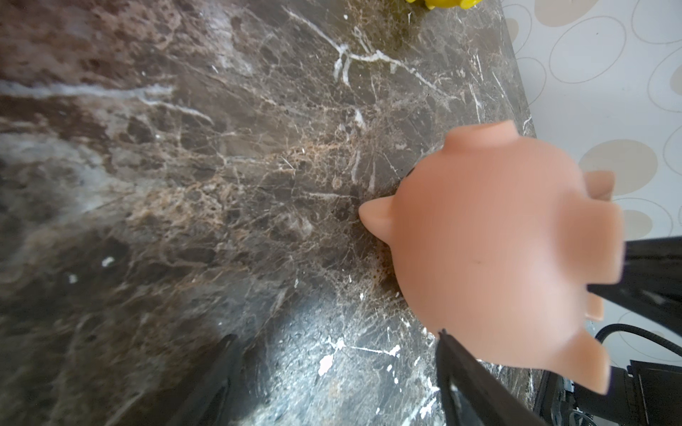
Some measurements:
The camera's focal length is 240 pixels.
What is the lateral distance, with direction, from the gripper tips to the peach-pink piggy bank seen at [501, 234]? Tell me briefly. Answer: 6.7 centimeters right or so.
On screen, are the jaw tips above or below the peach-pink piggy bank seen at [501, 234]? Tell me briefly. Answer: In the photo, the jaw tips are below the peach-pink piggy bank seen at [501, 234].
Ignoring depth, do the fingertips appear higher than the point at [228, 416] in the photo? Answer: Yes.
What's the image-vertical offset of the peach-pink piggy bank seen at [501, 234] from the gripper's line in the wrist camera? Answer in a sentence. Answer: Jog 3.7 centimeters up.
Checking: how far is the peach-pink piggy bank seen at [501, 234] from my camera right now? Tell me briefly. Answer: 9.7 centimeters, roughly.
